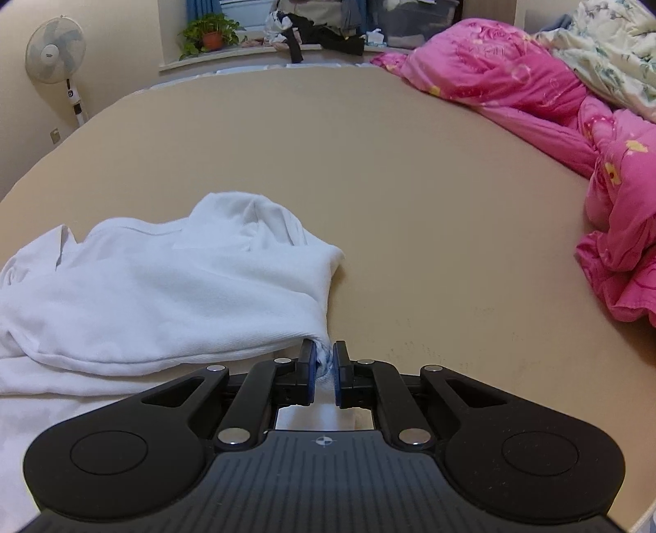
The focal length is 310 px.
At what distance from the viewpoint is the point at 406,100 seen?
2.292 ft

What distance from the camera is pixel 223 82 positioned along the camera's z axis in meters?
0.870

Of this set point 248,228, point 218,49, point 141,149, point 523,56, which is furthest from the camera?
point 218,49

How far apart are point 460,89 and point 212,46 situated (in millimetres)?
1711

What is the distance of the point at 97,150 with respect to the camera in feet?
1.681

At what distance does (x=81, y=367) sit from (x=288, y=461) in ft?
0.667

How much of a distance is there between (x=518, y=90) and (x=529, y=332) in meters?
0.701

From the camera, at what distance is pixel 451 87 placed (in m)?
0.685

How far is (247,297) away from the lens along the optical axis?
0.178 metres

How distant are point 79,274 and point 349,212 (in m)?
0.283

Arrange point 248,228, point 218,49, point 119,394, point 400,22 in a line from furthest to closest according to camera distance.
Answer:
point 218,49 → point 400,22 → point 248,228 → point 119,394

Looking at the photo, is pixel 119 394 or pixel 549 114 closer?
pixel 119 394

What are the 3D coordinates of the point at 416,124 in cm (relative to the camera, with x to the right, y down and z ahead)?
(18.7, -30.8, 55.4)

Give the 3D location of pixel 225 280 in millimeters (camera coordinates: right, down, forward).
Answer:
(-63, 3, 185)

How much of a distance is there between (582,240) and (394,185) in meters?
0.270

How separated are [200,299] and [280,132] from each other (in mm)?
408

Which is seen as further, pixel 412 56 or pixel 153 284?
pixel 412 56

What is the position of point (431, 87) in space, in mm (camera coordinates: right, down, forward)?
(317, -563, 752)

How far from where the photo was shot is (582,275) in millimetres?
276

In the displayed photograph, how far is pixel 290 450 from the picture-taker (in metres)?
0.053

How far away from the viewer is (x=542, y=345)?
0.216 meters

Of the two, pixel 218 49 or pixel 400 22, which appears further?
pixel 218 49

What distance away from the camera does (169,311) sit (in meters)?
0.177
